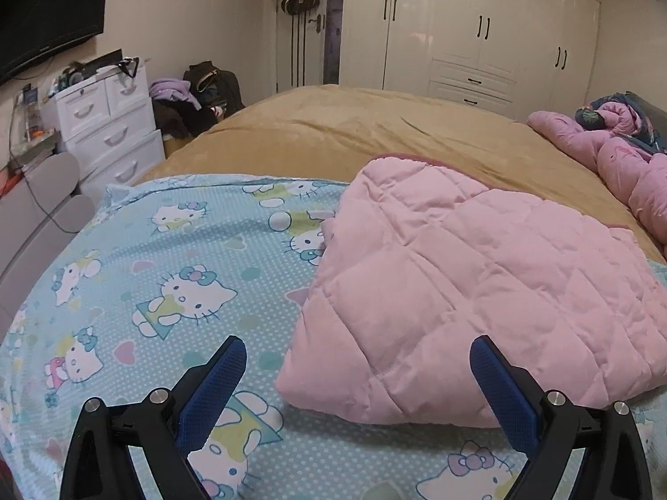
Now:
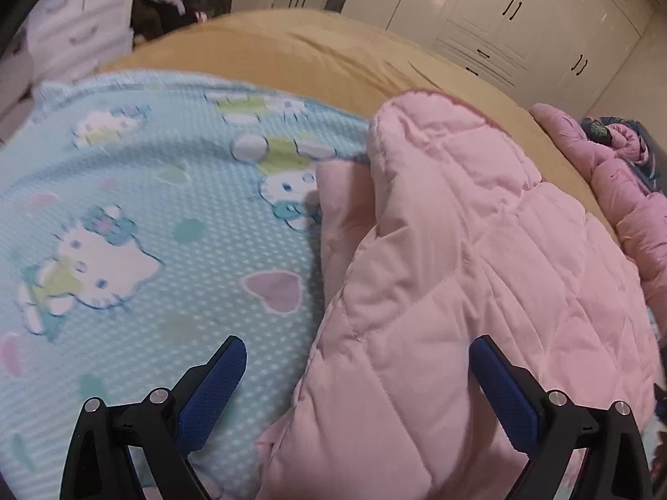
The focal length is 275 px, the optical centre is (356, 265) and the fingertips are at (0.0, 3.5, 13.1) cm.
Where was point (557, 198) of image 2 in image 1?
[491, 199]
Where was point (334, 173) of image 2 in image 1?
[330, 227]
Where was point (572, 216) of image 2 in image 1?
[508, 207]
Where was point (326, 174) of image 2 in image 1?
[325, 228]
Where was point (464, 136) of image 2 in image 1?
[407, 180]
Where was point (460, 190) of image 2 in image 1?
[395, 218]
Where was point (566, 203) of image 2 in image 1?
[502, 200]
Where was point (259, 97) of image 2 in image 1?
[280, 185]
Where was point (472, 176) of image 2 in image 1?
[410, 207]
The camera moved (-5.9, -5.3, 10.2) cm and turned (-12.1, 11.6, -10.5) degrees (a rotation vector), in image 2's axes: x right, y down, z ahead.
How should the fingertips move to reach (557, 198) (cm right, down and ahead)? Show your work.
In image 1: (491, 199)
Lens distortion: too large to triangulate
Depth by eye ~ 18.4 cm
Right of the camera ~ 17.1 cm
Down from the camera ~ -5.7 cm
From the fingertips = (right, down, depth) - fingertips = (17.1, -5.7, 18.4) - (0.0, 3.5, 13.1) = (17.1, -9.2, 5.3) cm
Between the fingers? no
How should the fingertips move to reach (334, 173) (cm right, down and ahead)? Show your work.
In image 1: (330, 227)
Lens distortion: small
Corrected for the turn = (330, 227) rotated by (12.1, -11.6, 10.5) degrees = (283, 152)
Disparity in x = 283 - 334 = -51 px
Pixels from centre = 283 - 356 = -73 px
Depth = (focal length * move right - pixels from centre * move ahead) / disparity = (275 * (-5.9) - (-73) * 10.2) / (-51) = (-1622.5 - (-744.6)) / (-51) = -877.9 / (-51) = 17.2 cm
Right of the camera ~ -1.4 cm
Down from the camera ~ -6.0 cm
From the fingertips = (right, down, depth) - fingertips = (-1.4, -6.0, 17.2) - (0.0, 3.5, 13.1) = (-1.4, -9.5, 4.1) cm
Between the fingers? no
